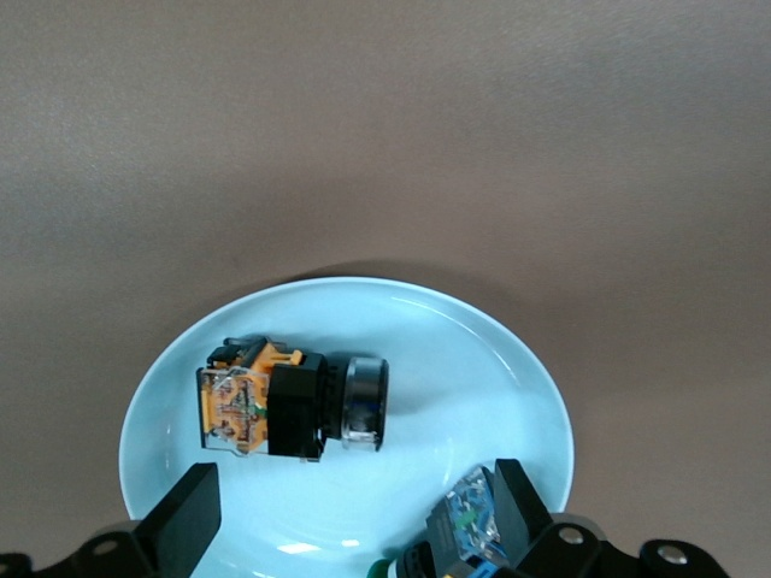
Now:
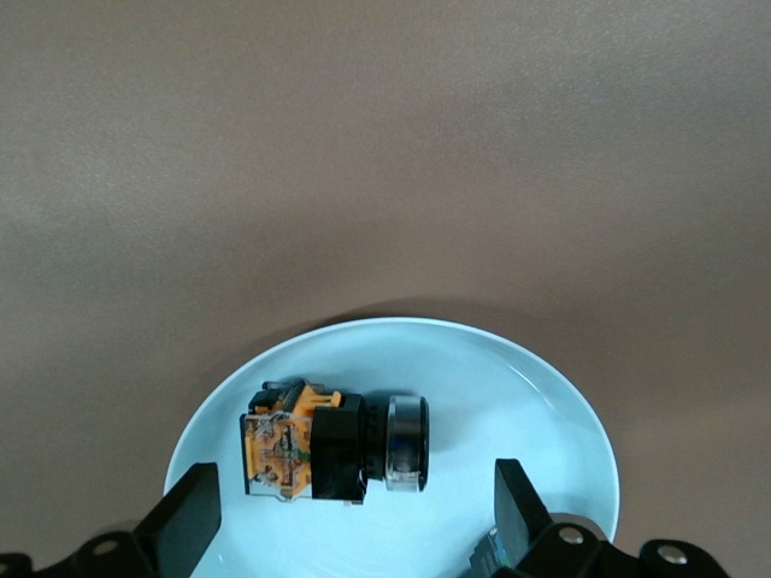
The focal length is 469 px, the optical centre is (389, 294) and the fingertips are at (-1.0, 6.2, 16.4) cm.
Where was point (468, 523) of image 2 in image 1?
[426, 485]
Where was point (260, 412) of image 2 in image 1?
[219, 367]
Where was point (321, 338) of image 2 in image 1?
[285, 295]
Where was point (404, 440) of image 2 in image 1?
[361, 400]
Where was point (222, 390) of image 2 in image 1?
[180, 344]
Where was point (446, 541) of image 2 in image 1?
[404, 502]
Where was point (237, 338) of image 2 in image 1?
[199, 292]
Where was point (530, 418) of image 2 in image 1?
[493, 387]
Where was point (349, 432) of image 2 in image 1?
[307, 390]
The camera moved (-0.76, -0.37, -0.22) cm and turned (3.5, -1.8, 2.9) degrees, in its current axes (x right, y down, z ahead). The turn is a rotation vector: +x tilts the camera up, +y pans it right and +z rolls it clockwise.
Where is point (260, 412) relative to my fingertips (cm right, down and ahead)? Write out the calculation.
Match in image 1: (219, 367)
Lens distortion: small
With the camera's turn undone = (219, 367) rotated by (-3.5, 1.8, -2.9) degrees = (238, 404)
Disparity in x = 238 - 260 = -22 px
Pixels from centre = 238 - 389 = -151 px
Depth = (focal length * move right - pixels from centre * move ahead) / disparity = (469 * (-0.76) - (-151) * (-0.22)) / (-22) = (-356.44 - 33.22) / (-22) = -389.66 / (-22) = 17.7 cm
Right of the camera = (x - centre x) * depth / focal length = (260 - 389) * 17.7 / 469 = -4.9 cm
Down from the camera = (y - centre y) * depth / focal length = (412 - 294) * 17.7 / 469 = 4.5 cm
From the fingertips = (right, down, depth) - fingertips = (-4.9, 4.5, 17.7) - (-1.0, 6.2, 16.4) = (-3.9, -1.7, 1.3) cm
Between the fingers? maybe
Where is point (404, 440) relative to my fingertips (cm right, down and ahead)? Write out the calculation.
Match in image 1: (361, 400)
Lens distortion: small
With the camera's turn undone = (361, 400) rotated by (-3.5, 1.8, -2.9) degrees = (382, 431)
Disparity in x = 382 - 404 = -22 px
Pixels from centre = 382 - 389 = -7 px
Depth = (focal length * move right - pixels from centre * move ahead) / disparity = (469 * (-0.76) - (-7) * (-0.22)) / (-22) = (-356.44 - 1.54) / (-22) = -357.98 / (-22) = 16.3 cm
Right of the camera = (x - centre x) * depth / focal length = (404 - 389) * 16.3 / 469 = 0.5 cm
Down from the camera = (y - centre y) * depth / focal length = (440 - 294) * 16.3 / 469 = 5.1 cm
From the fingertips = (right, down, depth) - fingertips = (0.5, 5.1, 16.3) - (-1.0, 6.2, 16.4) = (1.5, -1.1, -0.1) cm
Between the fingers? maybe
